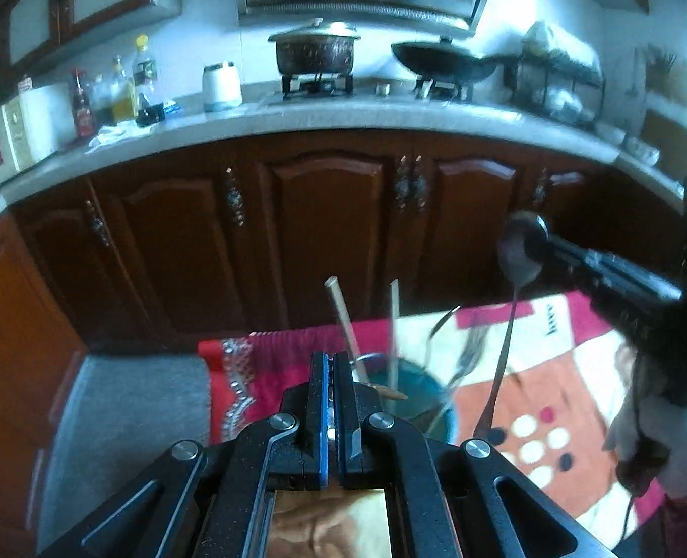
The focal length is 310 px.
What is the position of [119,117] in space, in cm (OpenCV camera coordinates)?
(-67.6, -50.6, 67.3)

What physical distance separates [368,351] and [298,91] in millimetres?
762

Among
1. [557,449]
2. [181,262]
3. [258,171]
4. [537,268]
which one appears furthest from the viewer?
[181,262]

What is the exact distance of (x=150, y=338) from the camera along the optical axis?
36.25 inches

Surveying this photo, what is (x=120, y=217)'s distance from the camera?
0.64 m

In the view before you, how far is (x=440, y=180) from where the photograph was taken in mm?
727

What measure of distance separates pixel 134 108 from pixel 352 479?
101.6 cm

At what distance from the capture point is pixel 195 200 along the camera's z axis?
2.171ft

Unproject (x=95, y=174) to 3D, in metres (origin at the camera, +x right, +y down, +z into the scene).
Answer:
(-0.603, -0.265, 0.550)

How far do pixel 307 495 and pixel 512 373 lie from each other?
0.34 meters

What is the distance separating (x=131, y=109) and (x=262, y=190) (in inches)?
21.03

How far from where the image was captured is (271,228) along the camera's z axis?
748mm

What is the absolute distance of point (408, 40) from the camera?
3.018ft

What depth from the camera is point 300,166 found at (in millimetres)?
661

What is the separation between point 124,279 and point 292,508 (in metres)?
0.80

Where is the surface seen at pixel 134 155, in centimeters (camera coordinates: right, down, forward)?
(-46.6, -28.4, 54.4)

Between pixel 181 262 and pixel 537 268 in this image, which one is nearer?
pixel 537 268

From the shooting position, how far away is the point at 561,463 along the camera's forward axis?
11.53 inches

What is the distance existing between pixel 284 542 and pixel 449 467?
311 millimetres

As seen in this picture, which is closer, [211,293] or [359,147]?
[359,147]

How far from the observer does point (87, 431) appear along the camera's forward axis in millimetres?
724

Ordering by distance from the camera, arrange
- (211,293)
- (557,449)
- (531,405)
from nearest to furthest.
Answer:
(557,449)
(531,405)
(211,293)
